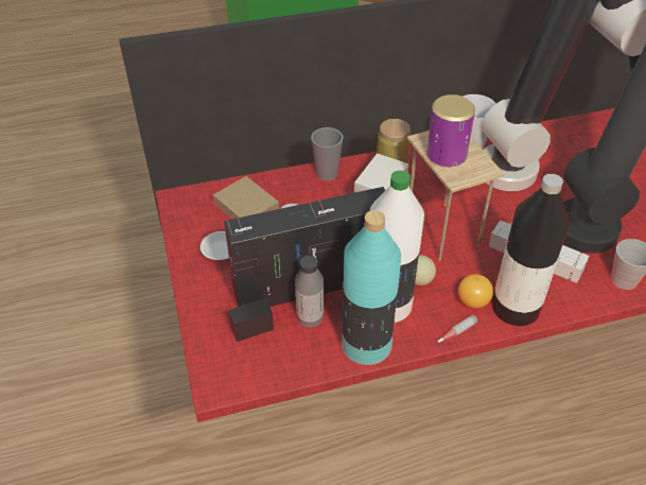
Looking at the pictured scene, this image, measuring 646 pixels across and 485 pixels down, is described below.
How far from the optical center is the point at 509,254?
1244mm

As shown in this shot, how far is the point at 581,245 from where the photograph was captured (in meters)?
1.445

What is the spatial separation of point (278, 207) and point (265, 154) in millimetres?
358

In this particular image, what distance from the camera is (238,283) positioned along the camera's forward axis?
1.297 metres

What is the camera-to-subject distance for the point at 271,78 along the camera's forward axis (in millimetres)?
1704

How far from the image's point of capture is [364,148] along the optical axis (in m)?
1.932

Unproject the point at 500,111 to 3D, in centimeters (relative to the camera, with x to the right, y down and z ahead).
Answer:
(36.5, -26.9, 153.0)

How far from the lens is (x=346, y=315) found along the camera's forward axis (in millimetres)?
1220

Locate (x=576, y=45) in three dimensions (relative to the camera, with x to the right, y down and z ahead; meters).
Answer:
(0.473, -0.368, 1.384)

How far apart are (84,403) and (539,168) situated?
58.26 inches

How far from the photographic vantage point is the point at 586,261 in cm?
139.3

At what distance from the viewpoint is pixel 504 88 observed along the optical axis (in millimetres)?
1918

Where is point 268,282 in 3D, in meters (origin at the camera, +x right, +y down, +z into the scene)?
(-0.096, 0.071, 1.319)

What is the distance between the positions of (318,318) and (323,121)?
66.6 cm

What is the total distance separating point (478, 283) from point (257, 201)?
0.484 metres

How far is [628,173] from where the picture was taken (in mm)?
1349

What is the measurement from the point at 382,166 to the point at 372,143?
0.433m
